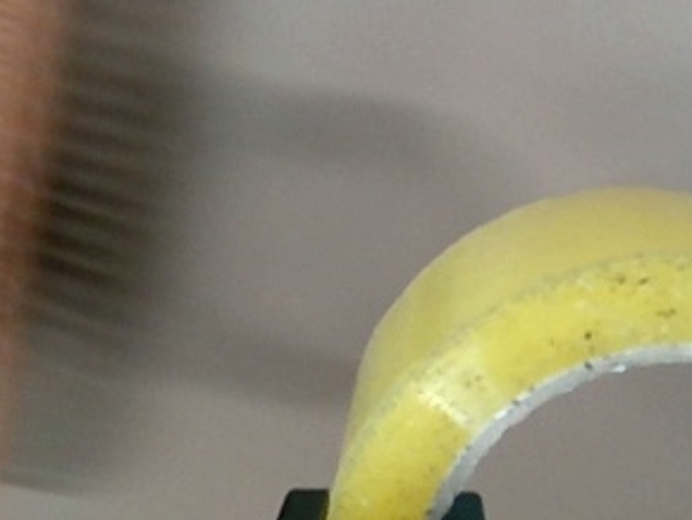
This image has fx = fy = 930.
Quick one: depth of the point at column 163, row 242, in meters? 0.335 meters.
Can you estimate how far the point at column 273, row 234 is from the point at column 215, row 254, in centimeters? 2.2 centimeters.
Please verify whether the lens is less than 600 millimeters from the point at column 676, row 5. Yes.
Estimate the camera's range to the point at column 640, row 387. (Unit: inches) 12.9 inches.
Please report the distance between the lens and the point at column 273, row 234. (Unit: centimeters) 32.9 centimeters.
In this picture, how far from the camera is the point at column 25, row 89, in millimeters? 281 millimeters.
